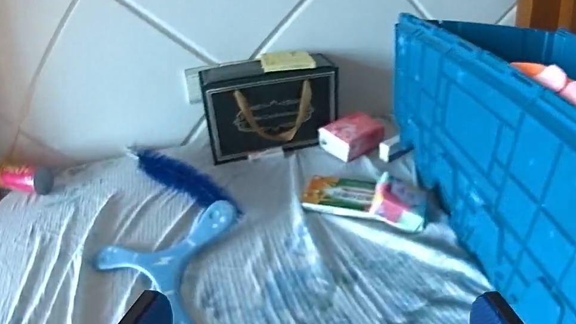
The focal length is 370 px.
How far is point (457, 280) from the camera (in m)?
0.474
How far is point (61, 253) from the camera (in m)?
0.533
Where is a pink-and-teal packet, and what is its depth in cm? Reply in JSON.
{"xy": [398, 203], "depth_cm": 54.2}
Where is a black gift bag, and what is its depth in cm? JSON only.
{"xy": [270, 114], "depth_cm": 72.1}
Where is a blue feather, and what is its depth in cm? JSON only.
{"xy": [180, 176], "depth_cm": 67.2}
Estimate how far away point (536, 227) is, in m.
0.312
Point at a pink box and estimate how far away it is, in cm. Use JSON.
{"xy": [350, 135], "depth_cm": 72.9}
